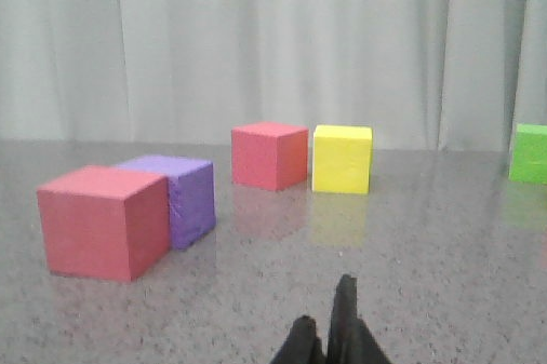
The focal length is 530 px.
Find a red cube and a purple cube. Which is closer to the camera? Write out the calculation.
Red cube: at (103, 221), depth ≈ 33.8 cm
Purple cube: at (177, 198), depth ≈ 39.1 cm
Compare the depths: 33.8 < 39.1
Answer: red cube
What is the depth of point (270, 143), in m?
0.543
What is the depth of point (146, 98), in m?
0.737
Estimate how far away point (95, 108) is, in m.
0.737
